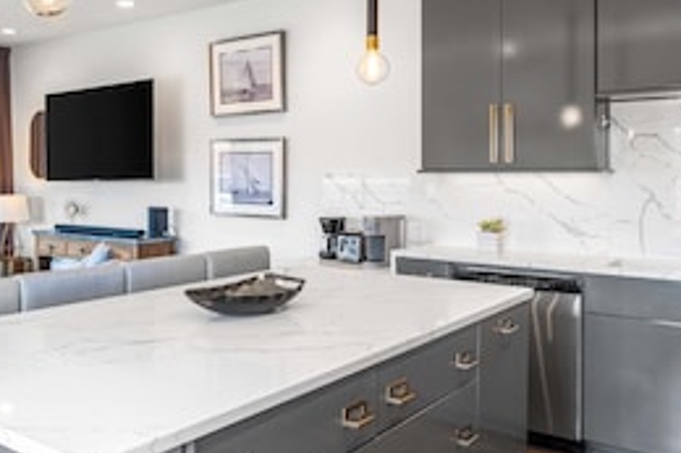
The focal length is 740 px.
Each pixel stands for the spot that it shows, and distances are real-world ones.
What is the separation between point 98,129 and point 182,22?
3.70 feet

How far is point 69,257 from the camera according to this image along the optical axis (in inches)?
231

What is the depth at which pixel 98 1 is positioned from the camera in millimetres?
5095

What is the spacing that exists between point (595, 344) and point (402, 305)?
1559 millimetres

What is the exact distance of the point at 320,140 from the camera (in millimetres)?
5086

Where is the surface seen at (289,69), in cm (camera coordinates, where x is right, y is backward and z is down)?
(-39, -517, -111)

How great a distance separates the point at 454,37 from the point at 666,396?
6.71 ft

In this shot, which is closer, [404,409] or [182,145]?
[404,409]

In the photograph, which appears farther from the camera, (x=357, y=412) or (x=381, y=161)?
(x=381, y=161)

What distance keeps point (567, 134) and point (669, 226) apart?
0.66 metres

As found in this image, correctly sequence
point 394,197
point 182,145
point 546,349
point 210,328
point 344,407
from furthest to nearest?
point 182,145, point 394,197, point 546,349, point 210,328, point 344,407

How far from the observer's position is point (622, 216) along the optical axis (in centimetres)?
424

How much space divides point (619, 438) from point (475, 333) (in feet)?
5.32

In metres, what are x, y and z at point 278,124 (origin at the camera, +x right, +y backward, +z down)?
(-0.47, -5.26, -0.73)

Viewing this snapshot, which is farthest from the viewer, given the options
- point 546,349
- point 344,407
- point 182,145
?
point 182,145

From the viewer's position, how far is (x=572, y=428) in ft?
12.7

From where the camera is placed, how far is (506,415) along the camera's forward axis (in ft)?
9.12

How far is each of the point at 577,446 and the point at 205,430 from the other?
300 cm

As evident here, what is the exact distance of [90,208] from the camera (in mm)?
6352

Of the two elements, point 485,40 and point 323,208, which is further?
point 323,208

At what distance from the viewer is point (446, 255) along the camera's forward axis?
417cm

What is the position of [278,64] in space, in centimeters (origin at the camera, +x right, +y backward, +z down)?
(-46, -514, -114)

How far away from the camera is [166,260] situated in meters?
3.13
